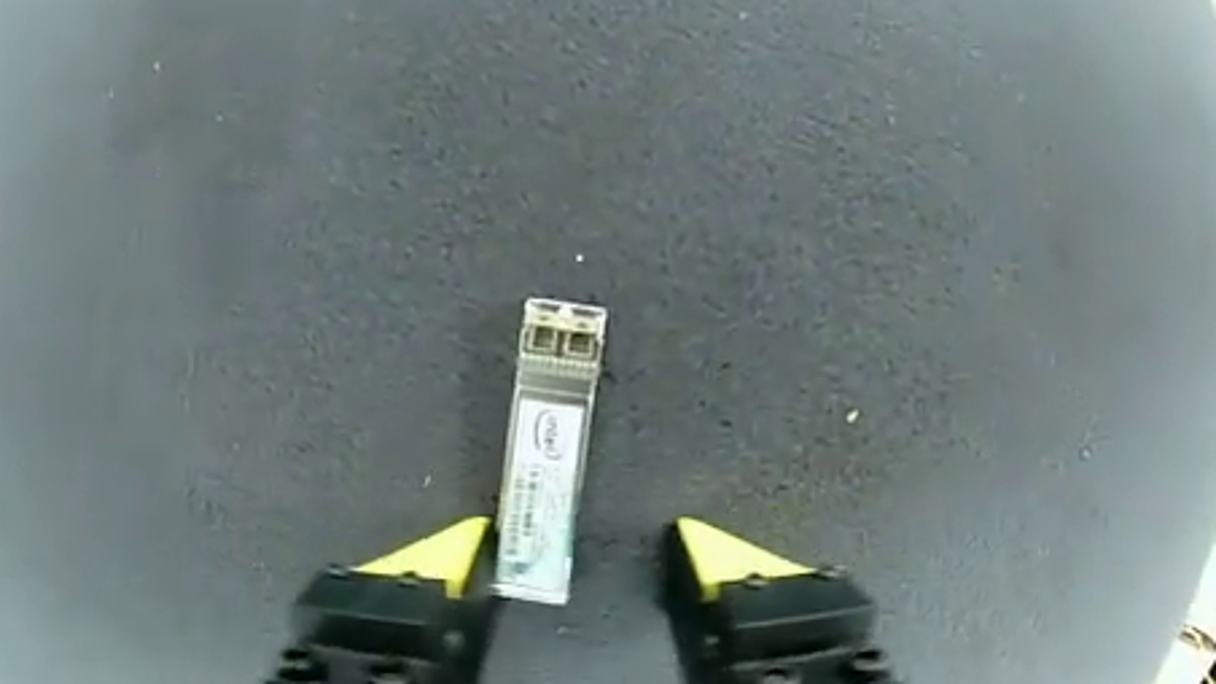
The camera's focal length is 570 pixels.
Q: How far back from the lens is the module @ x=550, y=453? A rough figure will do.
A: 9cm
